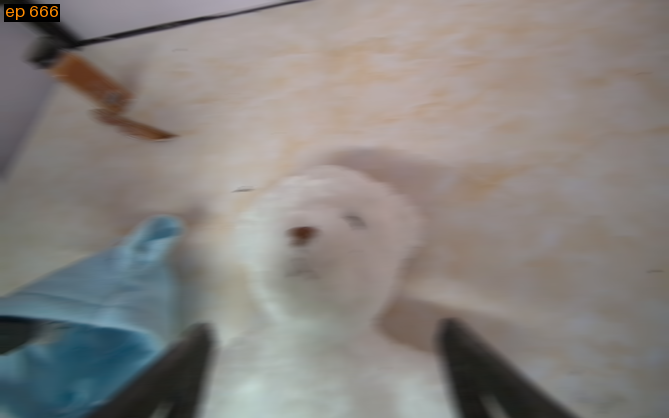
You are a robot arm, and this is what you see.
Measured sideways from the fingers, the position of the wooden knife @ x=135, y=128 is 0.295 meters to the left.
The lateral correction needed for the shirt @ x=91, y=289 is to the left.
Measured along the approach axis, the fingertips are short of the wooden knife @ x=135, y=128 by 0.320 meters.
